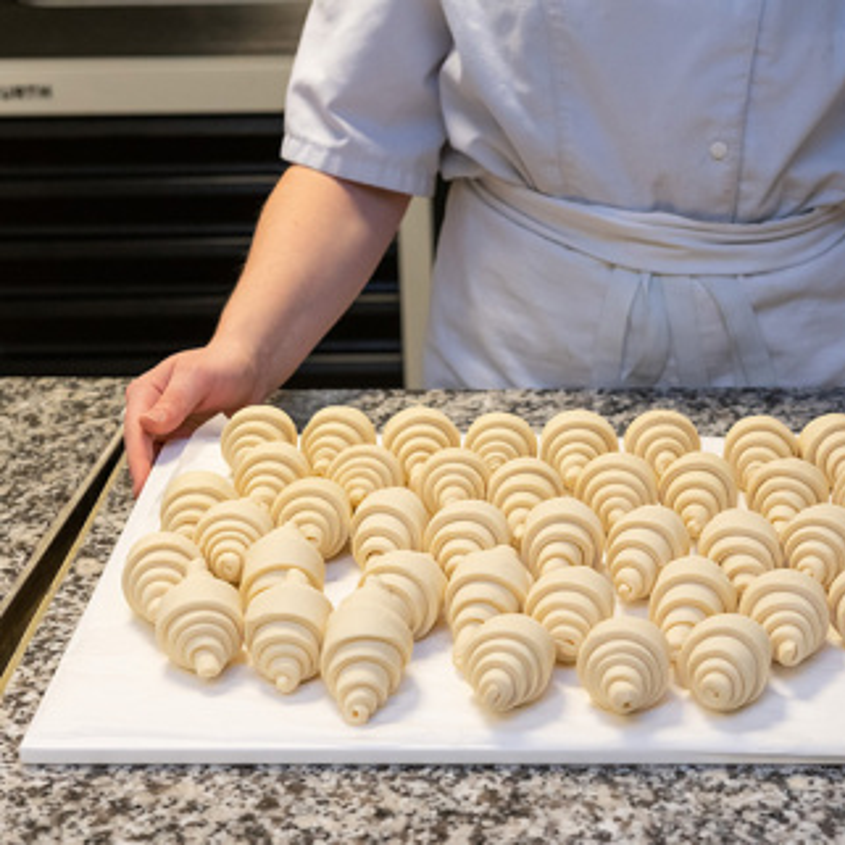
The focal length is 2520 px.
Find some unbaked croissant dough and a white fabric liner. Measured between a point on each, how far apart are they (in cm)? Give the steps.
Unbaked croissant dough: pixel (364, 651), depth ≈ 147.6 cm
White fabric liner: pixel (801, 714), depth ≈ 148.4 cm
Difference across the image ≈ 25.9 cm
Depth difference = 148.4 − 147.6 = 0.8 cm
Straight-line distance = √(difference across the image² + depth difference²) = √(25.9² + 0.8²) = 25.9 cm
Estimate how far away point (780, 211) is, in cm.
198.4
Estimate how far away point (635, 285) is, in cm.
197.1
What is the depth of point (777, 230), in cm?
197.5
